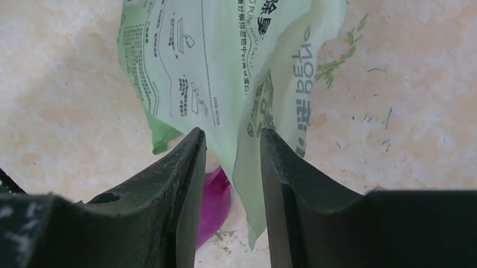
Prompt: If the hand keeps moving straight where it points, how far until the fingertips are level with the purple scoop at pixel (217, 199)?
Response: About 4.7 cm.

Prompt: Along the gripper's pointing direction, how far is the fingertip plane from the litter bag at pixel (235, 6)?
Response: About 9.4 cm.

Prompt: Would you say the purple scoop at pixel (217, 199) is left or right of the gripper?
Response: Left.

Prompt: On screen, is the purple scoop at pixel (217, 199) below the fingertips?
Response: Yes.

